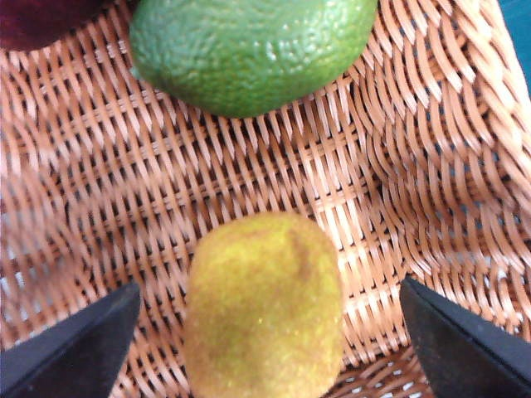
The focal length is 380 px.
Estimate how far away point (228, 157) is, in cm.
16.0
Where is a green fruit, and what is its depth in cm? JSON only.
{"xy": [248, 50], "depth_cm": 11.2}
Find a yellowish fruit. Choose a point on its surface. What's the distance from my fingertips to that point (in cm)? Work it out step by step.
Where the fingertips would meet: pixel (274, 289), depth ≈ 12.3 cm
Yellowish fruit: pixel (263, 306), depth ≈ 11.1 cm
Forward = object depth − fingertip depth = 11.1 − 12.3 = -1.2 cm
Right of the fingertips ≈ -0.3 cm
Down from the fingertips ≈ 0.2 cm
Straight-line distance = √(forward² + right² + down²) = √((-1.2)² + (-0.3)² + 0.2²) = 1.3 cm
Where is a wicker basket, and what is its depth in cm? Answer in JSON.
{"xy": [465, 165], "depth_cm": 12.4}
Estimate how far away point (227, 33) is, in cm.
11.1
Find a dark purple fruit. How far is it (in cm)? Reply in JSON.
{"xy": [42, 16], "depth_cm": 12.4}
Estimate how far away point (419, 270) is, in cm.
15.9
